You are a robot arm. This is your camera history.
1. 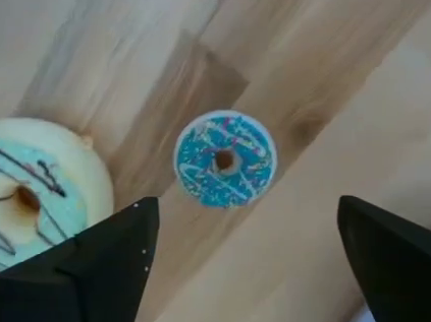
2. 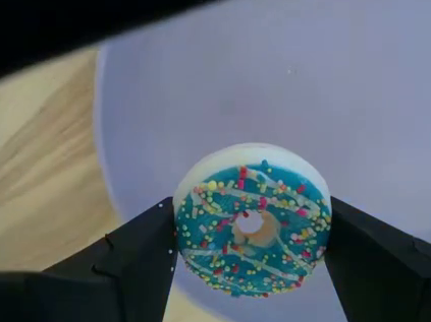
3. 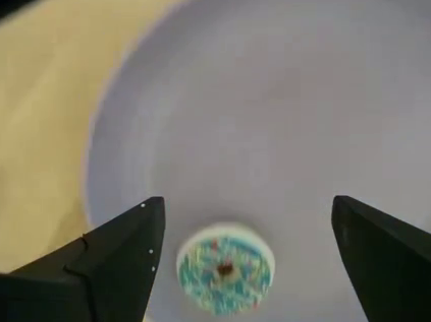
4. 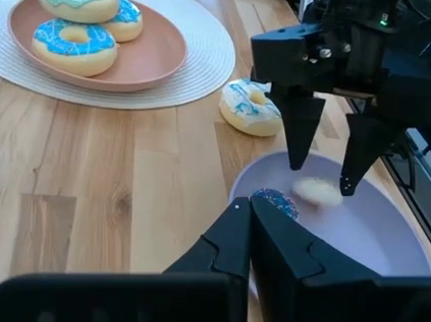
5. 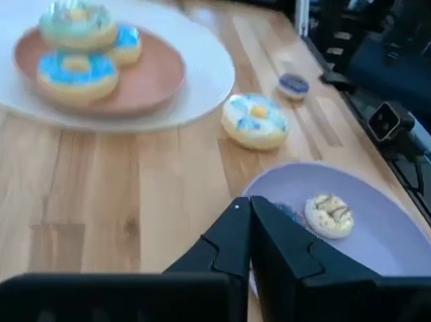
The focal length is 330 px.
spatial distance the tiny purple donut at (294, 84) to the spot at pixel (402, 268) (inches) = 11
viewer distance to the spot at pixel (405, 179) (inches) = 17
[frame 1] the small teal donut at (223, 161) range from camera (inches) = 6
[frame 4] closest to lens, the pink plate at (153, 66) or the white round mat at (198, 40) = pink plate
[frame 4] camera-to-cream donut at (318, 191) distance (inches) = 13
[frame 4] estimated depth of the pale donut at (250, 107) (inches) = 14
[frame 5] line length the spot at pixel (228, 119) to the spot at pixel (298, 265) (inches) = 13
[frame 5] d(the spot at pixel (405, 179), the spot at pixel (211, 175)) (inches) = 10
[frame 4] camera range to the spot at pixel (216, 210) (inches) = 12
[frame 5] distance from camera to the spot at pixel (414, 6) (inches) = 10
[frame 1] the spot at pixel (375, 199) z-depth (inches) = 7
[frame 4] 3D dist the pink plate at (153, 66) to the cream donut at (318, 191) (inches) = 9
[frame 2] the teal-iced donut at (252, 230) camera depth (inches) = 4
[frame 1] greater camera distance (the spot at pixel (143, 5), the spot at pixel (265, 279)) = spot at pixel (265, 279)
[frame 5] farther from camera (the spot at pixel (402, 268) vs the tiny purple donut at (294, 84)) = tiny purple donut at (294, 84)
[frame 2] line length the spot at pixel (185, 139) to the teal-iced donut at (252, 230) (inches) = 2
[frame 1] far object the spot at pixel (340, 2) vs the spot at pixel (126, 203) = spot at pixel (126, 203)
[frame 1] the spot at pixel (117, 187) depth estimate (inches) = 7
